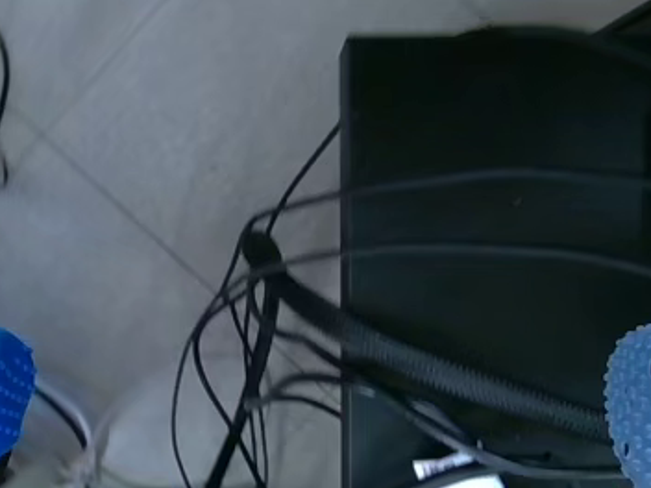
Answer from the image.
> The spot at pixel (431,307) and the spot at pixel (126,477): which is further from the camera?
spot at pixel (126,477)
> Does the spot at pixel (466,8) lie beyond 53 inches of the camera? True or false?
False.
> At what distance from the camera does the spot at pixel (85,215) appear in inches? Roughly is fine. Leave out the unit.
33
